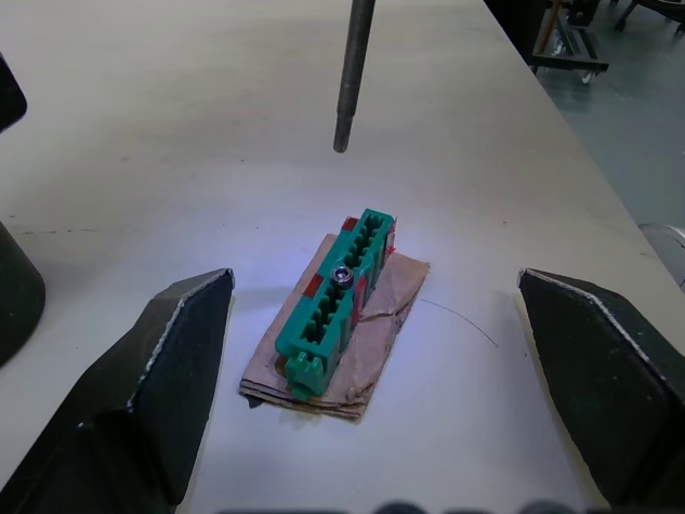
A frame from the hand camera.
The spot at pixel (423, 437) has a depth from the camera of 3.5 inches.
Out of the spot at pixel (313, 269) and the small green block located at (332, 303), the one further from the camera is the spot at pixel (313, 269).
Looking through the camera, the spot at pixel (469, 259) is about 4.8 inches away.
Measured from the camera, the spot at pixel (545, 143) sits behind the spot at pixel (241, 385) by 2.9 inches.
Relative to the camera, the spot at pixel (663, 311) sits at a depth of 4.3 inches.
